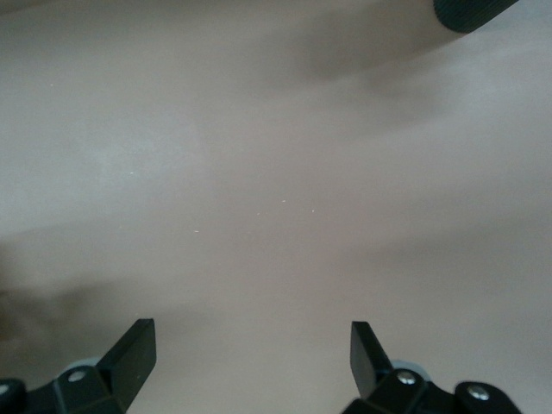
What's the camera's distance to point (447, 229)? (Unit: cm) 55.2 centimetres
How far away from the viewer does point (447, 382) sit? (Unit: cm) 58.6 centimetres
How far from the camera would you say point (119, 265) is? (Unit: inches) 22.9 inches
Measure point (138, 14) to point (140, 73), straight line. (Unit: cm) 9.2 centimetres
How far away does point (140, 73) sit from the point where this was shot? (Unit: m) 0.540 metres
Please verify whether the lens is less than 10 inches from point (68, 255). No
